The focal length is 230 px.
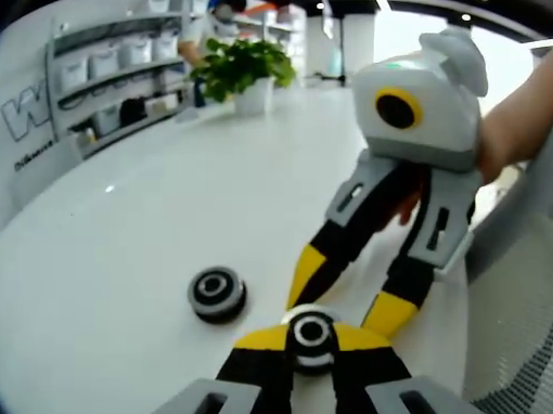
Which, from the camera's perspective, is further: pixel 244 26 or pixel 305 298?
pixel 244 26

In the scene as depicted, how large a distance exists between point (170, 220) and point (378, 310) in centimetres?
24.9

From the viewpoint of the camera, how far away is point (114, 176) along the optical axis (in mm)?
463

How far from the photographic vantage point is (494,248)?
0.14 meters

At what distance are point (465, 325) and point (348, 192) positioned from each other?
13.6cm

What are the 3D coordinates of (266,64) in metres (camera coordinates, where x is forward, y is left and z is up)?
(0.629, 0.046, 0.450)

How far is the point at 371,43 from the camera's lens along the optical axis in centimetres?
367.8

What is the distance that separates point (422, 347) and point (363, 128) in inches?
5.85

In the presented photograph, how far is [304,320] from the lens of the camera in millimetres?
121

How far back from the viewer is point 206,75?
2.217 feet

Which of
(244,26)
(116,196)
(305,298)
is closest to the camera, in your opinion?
(305,298)

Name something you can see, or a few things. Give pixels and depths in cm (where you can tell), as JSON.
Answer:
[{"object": "spare wheel", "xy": [218, 295], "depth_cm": 14.4}, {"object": "table", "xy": [94, 310]}]

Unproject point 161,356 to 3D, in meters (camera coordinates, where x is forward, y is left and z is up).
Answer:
(0.124, 0.087, -0.103)

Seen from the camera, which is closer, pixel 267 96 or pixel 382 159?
pixel 382 159

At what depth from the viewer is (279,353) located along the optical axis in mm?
75

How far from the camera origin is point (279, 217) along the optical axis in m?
0.24

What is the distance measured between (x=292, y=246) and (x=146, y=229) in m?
0.18

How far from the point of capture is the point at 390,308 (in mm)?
97
